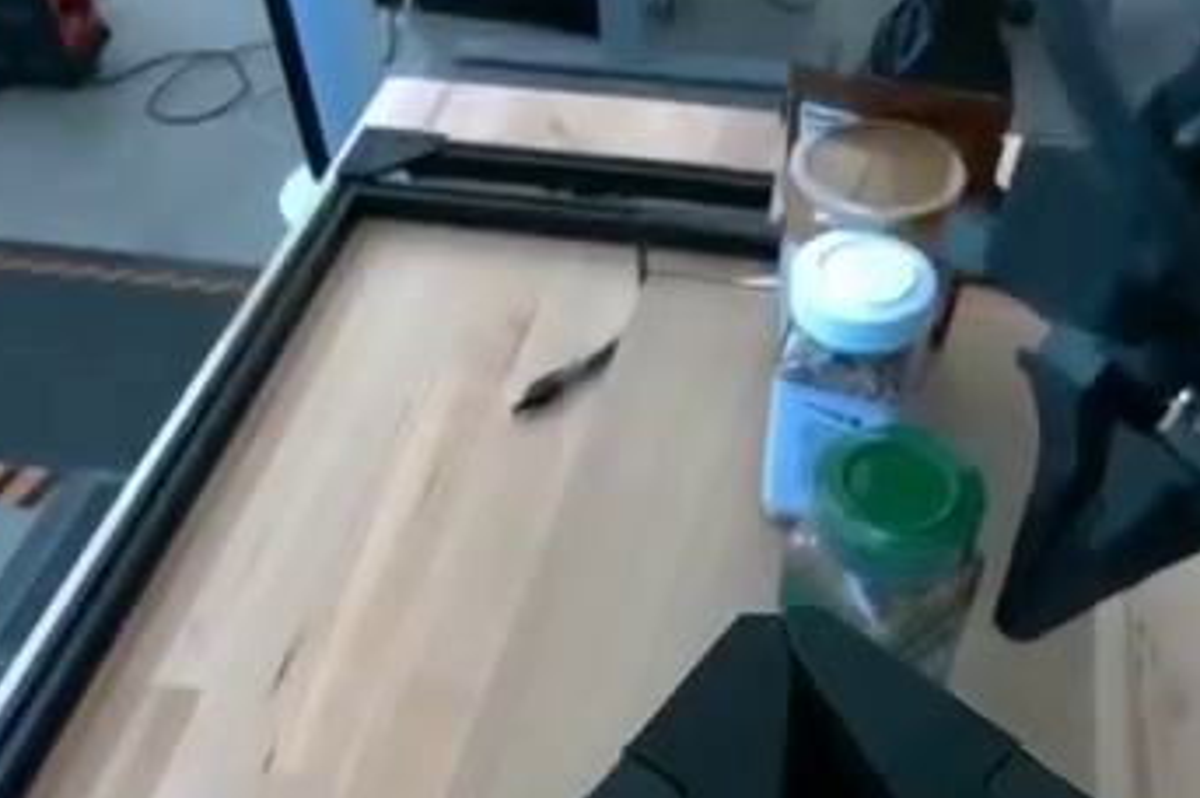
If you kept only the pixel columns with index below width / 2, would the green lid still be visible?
No.
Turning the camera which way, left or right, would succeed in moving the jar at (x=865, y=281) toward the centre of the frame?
Right.
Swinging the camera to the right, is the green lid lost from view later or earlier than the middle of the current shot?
Later.
